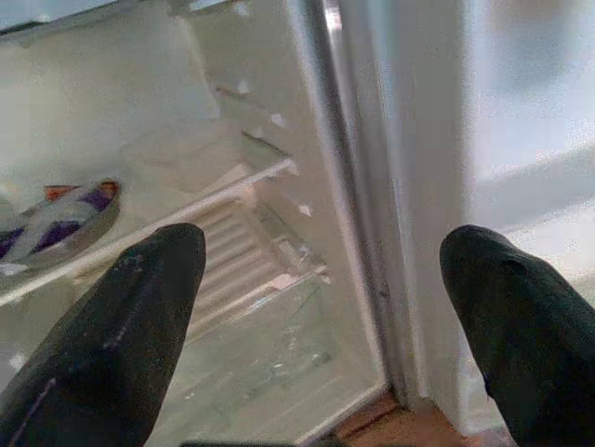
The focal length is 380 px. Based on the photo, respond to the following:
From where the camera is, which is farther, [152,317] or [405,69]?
[405,69]

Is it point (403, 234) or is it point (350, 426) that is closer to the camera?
point (403, 234)

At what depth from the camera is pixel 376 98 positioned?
0.278m

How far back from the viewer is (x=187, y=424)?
585 millimetres

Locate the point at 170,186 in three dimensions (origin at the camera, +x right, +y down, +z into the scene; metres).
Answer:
(-0.148, -0.044, 0.431)

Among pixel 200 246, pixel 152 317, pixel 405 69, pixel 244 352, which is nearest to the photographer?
pixel 152 317

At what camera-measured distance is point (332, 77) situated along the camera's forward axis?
29.2 cm

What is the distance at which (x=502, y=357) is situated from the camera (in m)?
0.075

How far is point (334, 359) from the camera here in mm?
648

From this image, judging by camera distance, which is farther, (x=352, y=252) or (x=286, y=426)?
(x=286, y=426)

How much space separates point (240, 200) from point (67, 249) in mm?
341

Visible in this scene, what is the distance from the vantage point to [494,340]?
0.078 metres

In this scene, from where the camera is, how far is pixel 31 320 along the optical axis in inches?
17.98

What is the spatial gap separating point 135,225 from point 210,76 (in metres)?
0.268

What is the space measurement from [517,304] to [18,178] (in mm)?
637

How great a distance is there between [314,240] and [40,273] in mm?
313

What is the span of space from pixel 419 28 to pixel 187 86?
1.417 feet

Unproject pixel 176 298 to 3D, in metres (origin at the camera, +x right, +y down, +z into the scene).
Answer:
(-0.027, 0.016, 0.081)

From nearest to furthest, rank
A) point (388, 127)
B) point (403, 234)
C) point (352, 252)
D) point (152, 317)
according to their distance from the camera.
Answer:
point (152, 317), point (388, 127), point (403, 234), point (352, 252)

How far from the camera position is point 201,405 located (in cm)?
58.7

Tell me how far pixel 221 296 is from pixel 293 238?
5.20 inches

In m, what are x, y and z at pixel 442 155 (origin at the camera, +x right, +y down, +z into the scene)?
(0.096, -0.047, 0.254)

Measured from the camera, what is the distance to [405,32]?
0.226 meters
